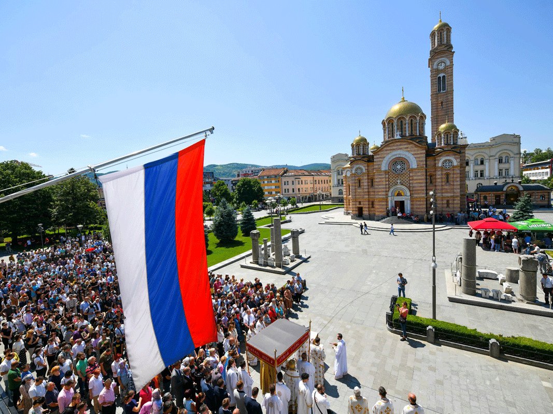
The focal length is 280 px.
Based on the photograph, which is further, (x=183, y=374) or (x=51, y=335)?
(x=51, y=335)

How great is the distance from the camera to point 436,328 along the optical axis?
9.85 meters

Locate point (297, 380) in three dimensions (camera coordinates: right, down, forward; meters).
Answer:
(0.53, 4.35, 6.91)

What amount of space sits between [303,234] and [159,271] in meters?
27.7

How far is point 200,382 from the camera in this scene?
22.8ft

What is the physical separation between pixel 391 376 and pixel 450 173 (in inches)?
1278

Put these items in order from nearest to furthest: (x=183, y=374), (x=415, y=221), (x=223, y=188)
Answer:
1. (x=183, y=374)
2. (x=415, y=221)
3. (x=223, y=188)

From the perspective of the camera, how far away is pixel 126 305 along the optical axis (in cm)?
432

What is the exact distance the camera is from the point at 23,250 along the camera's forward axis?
31534mm

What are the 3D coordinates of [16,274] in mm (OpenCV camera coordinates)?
(-16128, 4168, 17205)

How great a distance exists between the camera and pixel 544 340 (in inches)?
376

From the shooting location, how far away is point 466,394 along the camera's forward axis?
7375 millimetres

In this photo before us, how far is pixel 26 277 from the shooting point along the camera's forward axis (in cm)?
1558

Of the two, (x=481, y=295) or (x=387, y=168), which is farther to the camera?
(x=387, y=168)

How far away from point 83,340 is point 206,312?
6.26m

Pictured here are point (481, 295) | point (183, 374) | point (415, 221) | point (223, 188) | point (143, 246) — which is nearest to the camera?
point (143, 246)

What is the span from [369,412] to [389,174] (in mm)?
33568

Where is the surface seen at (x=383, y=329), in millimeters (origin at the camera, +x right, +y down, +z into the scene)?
(4214, 4858, 10868)

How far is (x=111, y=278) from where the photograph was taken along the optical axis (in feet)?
50.3

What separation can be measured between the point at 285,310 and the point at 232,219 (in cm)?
1849

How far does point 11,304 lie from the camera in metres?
12.6

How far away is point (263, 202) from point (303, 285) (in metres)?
59.7

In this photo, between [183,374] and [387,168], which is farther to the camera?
[387,168]
